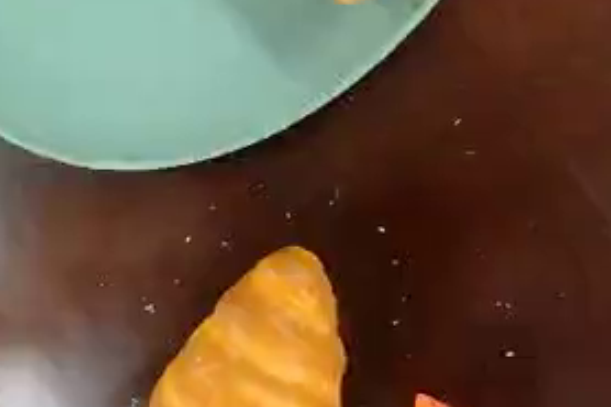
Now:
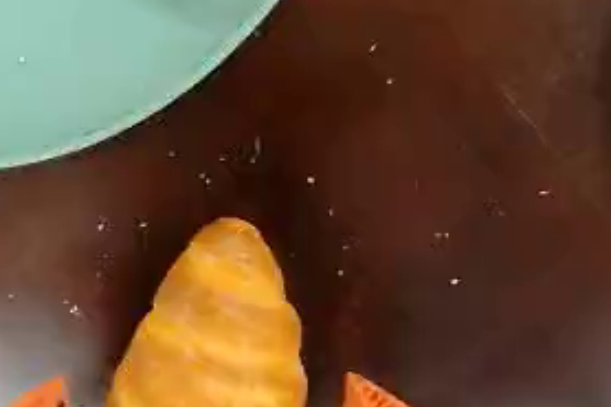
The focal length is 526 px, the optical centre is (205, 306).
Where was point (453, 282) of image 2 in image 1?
[509, 354]
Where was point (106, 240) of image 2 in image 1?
[191, 252]
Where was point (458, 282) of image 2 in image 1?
[513, 355]
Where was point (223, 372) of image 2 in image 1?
[260, 378]
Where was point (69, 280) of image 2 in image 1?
[152, 281]
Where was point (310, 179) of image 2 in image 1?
[381, 228]
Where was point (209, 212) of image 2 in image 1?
[283, 241]
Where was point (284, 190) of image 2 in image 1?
[354, 234]
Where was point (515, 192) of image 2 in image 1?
[582, 277]
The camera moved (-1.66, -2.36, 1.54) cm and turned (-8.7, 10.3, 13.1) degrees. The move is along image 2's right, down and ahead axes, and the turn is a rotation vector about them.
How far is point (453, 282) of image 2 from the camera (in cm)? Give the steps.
In image 1: (509, 354)
Lens distortion: small
Without the rotation = (509, 354) rotated by (8.7, -10.3, -13.1) degrees = (390, 219)
Disparity in x = 390 - 453 = -63 px
Pixels from centre = 390 - 205 = 185 px
Depth = (focal length * move right - pixels from centre * move ahead) / disparity = (526 * (-1.66) - 185 * 1.54) / (-63) = (-873.16 - 284.9) / (-63) = -1158.06 / (-63) = 18.4 cm
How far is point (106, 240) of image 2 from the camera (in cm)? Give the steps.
In image 1: (191, 252)
Lens distortion: small
Without the rotation = (191, 252) rotated by (8.7, -10.3, -13.1) degrees = (72, 184)
Disparity in y = 184 - 240 = -56 px
Pixels from centre = 184 - 306 = -122 px
Depth = (focal length * move down - pixels from centre * move ahead) / disparity = (526 * (-2.36) - (-122) * 1.54) / (-56) = (-1241.36 - (-187.88)) / (-56) = -1053.48 / (-56) = 18.8 cm
